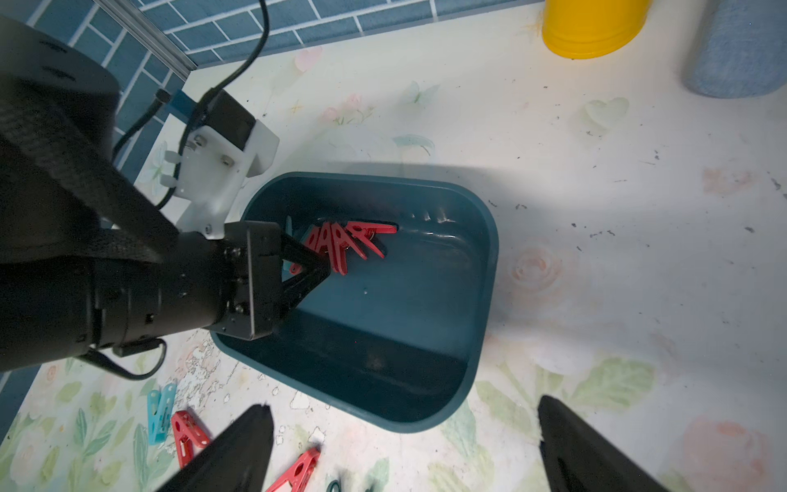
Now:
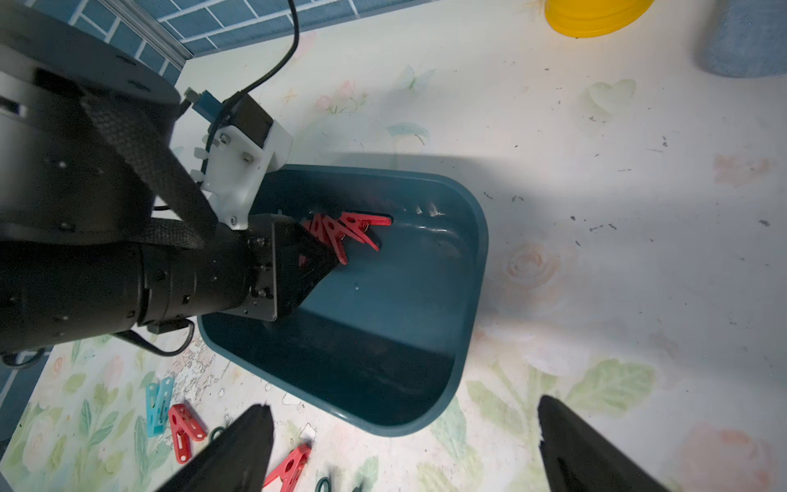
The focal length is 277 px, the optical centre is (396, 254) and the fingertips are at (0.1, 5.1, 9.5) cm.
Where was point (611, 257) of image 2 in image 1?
[611, 262]
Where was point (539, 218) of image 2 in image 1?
[541, 224]
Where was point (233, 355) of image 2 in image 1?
[244, 357]
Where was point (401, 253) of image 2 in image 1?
[409, 259]
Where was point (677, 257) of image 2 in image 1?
[672, 261]
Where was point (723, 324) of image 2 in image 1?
[717, 323]
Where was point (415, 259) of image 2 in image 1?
[423, 264]
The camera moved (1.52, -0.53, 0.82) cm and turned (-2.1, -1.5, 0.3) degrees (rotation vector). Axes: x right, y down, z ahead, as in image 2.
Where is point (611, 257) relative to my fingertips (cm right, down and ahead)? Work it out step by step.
Match in image 1: (611, 262)
Lens distortion: small
Corrected for the turn = (611, 262) rotated by (2.1, 1.5, -0.3) degrees = (623, 251)
Parallax in x = 623 − 611 = 12 px
Pixels from centre = 623 − 396 = 227 px
Depth = (focal length × move right − pixels from centre × move ahead) ÷ parallax = (277 × 1.52 − 227 × 0.82) ÷ 12 = (421.04 − 186.14) ÷ 12 = 234.9 ÷ 12 = 19.6 cm
Right of the camera = (x − centre x) × depth ÷ focal length = (611 − 396) × 19.6 ÷ 277 = 15.2 cm
Down from the camera = (y − centre y) × depth ÷ focal length = (257 − 254) × 19.6 ÷ 277 = 0.2 cm
Offset = (right, down, depth) − fingertips = (15.2, 0.2, 19.6) − (0.1, 5.1, 9.5) = (15.1, -4.9, 10.1) cm
Between the fingers? no
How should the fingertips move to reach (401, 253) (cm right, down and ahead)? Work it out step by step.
Match in image 1: (409, 259)
Lens distortion: small
Corrected for the turn = (409, 259) rotated by (2.1, 1.5, -0.3) degrees = (416, 249)
Parallax in x = 416 − 401 = 15 px
Pixels from centre = 416 − 396 = 20 px
Depth = (focal length × move right − pixels from centre × move ahead) ÷ parallax = (277 × 1.52 − 20 × 0.82) ÷ 15 = (421.04 − 16.4) ÷ 15 = 404.64 ÷ 15 = 27.0 cm
Right of the camera = (x − centre x) × depth ÷ focal length = (401 − 396) × 27.0 ÷ 277 = 0.5 cm
Down from the camera = (y − centre y) × depth ÷ focal length = (253 − 254) × 27.0 ÷ 277 = -0.1 cm
Offset = (right, down, depth) − fingertips = (0.5, -0.1, 27.0) − (0.1, 5.1, 9.5) = (0.4, -5.2, 17.5) cm
Between the fingers? no
